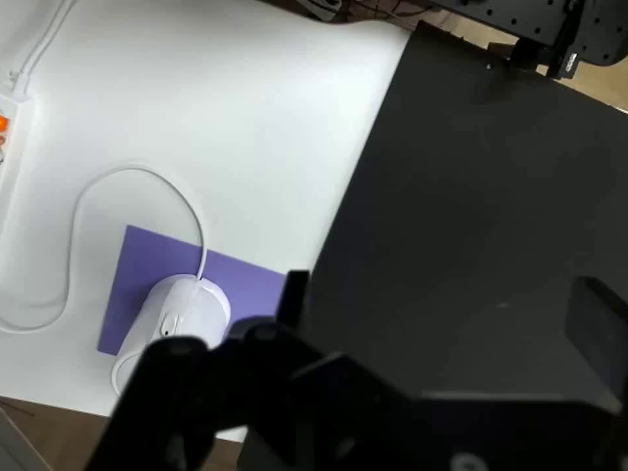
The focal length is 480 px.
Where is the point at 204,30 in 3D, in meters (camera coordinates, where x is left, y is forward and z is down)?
(0.141, 0.636, -0.266)

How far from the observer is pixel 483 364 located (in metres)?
0.853

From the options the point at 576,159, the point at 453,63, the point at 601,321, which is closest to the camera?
the point at 601,321

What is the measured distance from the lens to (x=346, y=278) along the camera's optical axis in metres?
0.781

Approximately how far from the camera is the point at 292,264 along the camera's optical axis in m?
0.777

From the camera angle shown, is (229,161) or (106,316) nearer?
(229,161)

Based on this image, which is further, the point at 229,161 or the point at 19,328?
the point at 19,328

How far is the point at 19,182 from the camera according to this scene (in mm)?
729

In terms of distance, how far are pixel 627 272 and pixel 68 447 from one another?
2.218 metres

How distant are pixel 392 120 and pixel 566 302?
441mm

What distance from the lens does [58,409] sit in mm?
2025

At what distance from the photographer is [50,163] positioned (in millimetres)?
717

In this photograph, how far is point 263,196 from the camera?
73.0 centimetres

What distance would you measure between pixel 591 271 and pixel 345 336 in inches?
16.78

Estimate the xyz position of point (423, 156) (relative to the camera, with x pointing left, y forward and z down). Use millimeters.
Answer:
(-161, 693, -115)

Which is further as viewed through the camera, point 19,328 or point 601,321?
point 19,328

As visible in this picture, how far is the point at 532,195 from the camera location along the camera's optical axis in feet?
2.340

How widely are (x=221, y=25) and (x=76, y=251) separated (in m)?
0.412

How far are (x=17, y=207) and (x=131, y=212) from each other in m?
0.163

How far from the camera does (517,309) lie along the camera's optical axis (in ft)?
2.628

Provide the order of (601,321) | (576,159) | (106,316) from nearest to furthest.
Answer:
(601,321)
(576,159)
(106,316)

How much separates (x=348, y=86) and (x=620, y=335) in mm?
586

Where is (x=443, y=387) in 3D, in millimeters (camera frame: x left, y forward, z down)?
(-242, 877, 284)
